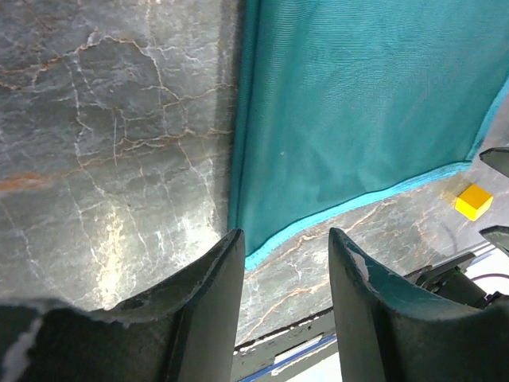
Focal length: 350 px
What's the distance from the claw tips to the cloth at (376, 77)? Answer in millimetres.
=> 94
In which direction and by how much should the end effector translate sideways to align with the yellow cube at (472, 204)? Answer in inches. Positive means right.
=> 7.9
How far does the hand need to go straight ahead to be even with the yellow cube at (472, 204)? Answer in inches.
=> 5.6
